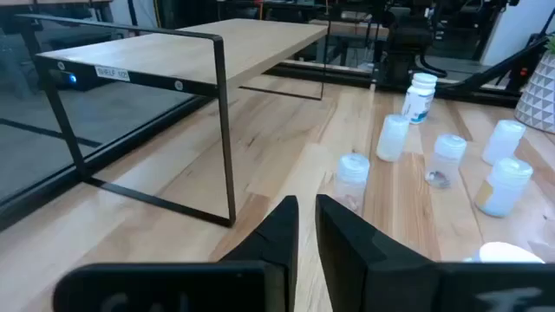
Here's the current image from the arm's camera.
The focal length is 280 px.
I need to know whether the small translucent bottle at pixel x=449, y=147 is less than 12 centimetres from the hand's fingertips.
Nope
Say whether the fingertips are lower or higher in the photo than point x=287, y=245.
Higher
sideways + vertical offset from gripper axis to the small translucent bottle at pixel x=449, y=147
19.2 centimetres to the right, 4.6 centimetres down
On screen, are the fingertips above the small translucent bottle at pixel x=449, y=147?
Nope
